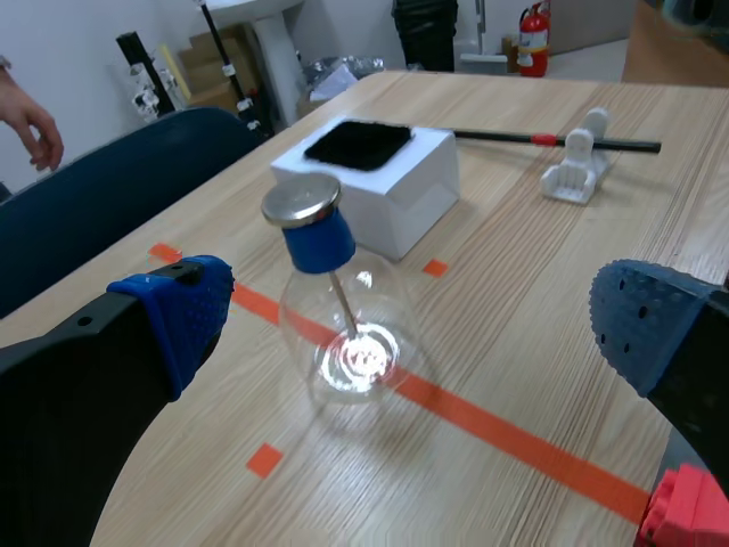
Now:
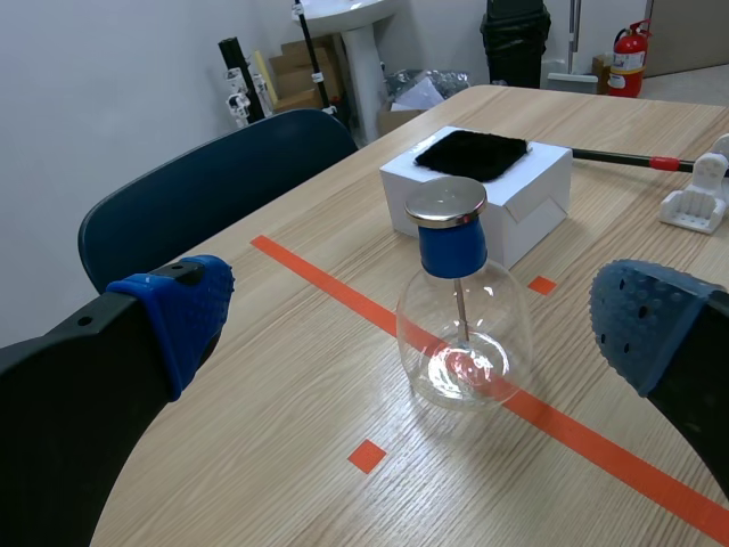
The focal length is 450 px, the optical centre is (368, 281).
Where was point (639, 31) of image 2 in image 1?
[540, 11]
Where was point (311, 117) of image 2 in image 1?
[205, 117]
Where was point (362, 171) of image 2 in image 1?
[261, 168]
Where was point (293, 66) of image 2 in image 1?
[204, 59]
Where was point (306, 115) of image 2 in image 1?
[200, 114]
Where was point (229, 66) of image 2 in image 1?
[131, 62]
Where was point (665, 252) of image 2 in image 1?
[547, 225]
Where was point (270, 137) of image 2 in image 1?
[163, 139]
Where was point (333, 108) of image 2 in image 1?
[249, 102]
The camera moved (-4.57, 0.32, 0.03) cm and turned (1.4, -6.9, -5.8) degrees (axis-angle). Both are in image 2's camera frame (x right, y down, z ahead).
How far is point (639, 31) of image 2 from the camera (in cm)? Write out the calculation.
In image 1: (540, 11)
Lens distortion: small
Without the rotation = (540, 11) rotated by (-1.4, 6.9, 5.8) degrees = (630, 33)
Shift in x = 630 − 639 = -9 px, too small to triangulate
Depth by eye ≈ 215.3 cm
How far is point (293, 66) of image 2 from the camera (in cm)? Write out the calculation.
In image 1: (204, 59)
Lens distortion: small
Without the rotation = (204, 59) rotated by (-1.4, 6.9, 5.8) degrees = (286, 67)
Shift in x = 286 − 293 = -7 px, too small to triangulate
Depth by eye ≈ 237.4 cm
